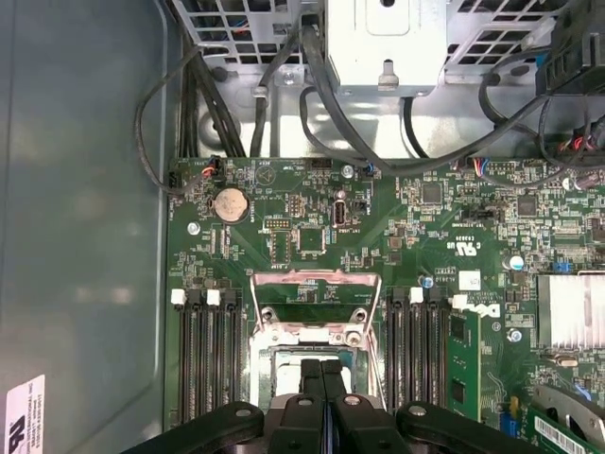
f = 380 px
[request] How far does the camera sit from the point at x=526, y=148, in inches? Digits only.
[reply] 9.6
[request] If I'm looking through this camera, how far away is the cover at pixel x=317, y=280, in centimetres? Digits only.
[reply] 22.7
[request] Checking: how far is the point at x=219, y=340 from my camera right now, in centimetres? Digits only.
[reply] 22.5
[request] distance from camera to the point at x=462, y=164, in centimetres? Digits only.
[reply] 22.9
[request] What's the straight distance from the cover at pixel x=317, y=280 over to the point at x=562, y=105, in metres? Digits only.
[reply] 0.191
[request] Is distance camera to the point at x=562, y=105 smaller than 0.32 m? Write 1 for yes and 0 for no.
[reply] 1
